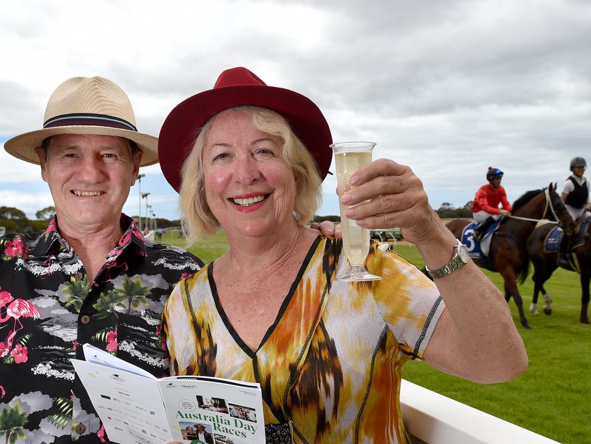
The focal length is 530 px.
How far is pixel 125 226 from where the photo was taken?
278 cm

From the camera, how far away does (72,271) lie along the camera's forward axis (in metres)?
2.40

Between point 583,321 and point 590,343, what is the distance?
1841 millimetres

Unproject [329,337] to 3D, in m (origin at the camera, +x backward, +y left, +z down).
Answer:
(-1.94, -0.12, 0.42)

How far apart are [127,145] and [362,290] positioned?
1.51 meters

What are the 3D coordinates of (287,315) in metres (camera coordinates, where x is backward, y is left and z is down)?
(-2.01, 0.03, 0.35)

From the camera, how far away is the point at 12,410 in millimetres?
2141

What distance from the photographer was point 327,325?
196 centimetres

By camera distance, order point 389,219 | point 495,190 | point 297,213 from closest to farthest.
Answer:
point 389,219 → point 297,213 → point 495,190

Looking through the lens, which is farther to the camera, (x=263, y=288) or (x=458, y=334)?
(x=263, y=288)

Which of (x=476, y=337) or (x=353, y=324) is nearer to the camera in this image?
(x=476, y=337)

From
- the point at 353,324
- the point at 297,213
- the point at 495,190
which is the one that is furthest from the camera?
the point at 495,190

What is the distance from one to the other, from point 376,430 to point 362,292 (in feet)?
1.69

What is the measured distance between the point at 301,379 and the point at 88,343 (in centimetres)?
97

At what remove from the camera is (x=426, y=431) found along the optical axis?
7.68 feet

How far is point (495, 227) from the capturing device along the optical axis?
37.6 ft

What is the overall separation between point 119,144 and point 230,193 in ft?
2.94

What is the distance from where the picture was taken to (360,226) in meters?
1.56

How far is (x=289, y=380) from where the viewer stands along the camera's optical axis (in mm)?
1925

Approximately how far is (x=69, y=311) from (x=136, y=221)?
2.41ft

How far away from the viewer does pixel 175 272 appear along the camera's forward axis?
2613 mm

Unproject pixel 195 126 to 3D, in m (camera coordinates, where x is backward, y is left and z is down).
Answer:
(-2.34, 0.44, -0.42)

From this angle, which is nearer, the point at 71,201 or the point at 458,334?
the point at 458,334
